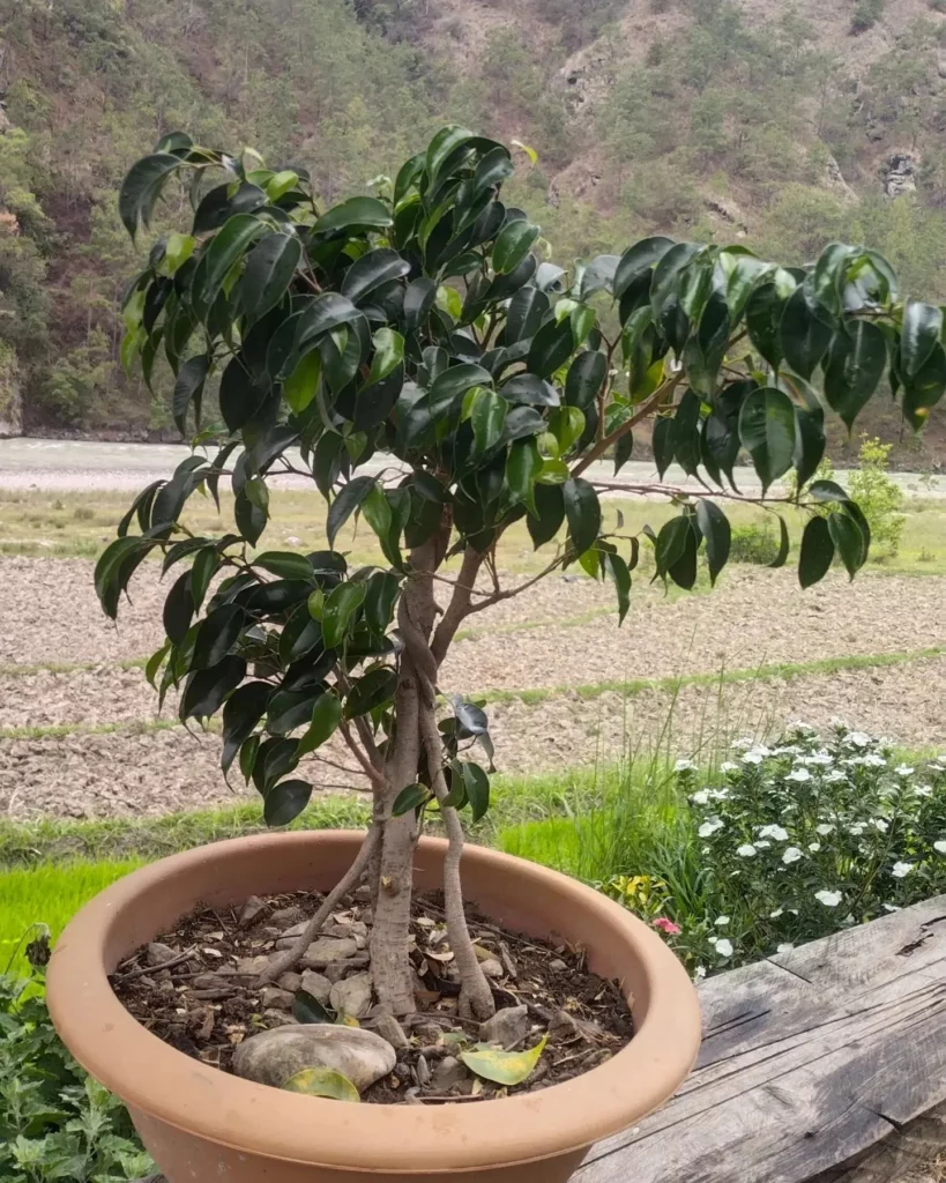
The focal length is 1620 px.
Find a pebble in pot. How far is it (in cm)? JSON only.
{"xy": [314, 1054], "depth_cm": 99.9}
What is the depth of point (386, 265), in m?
0.936
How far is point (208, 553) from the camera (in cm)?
103.8
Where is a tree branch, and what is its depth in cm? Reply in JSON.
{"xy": [326, 908], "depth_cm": 112.6}
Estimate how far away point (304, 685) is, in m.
1.047
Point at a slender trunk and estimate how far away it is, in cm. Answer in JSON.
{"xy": [396, 863], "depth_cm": 113.8}
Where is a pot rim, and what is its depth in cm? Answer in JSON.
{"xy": [364, 1124], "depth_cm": 89.2}
